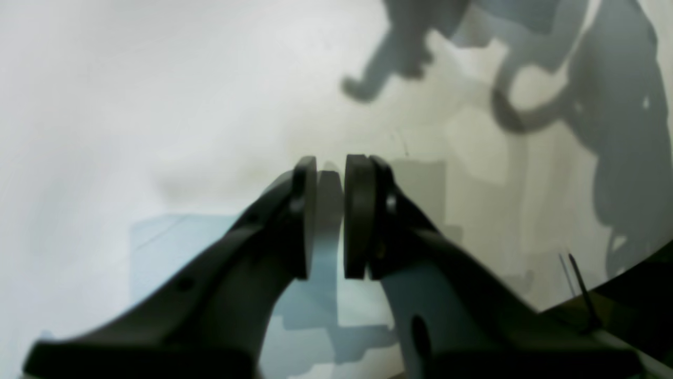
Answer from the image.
i need the depth for the spot at pixel [560, 159]
Reply in plain English. Answer: Along the camera's viewing axis, the spot at pixel [560, 159] is 151 mm out.
Range to the spot at pixel [132, 214]? Reply in plain English. Answer: The distance from the camera to the spot at pixel [132, 214] comes out to 111 mm.
distance from camera to the spot at pixel [14, 159]? Reply in plain English. Answer: In this image, the depth of the spot at pixel [14, 159] is roughly 100 mm.
How far away does the spot at pixel [260, 93] sit from the point where this was shot? Reply in plain English. Answer: The estimated depth of the spot at pixel [260, 93] from the camera is 115 mm.
Which one is more in the foreground, the spot at pixel [309, 348] or the spot at pixel [625, 263]? Reply in plain English. Answer: When the spot at pixel [309, 348] and the spot at pixel [625, 263] are compared by distance to the camera, the closer is the spot at pixel [309, 348].
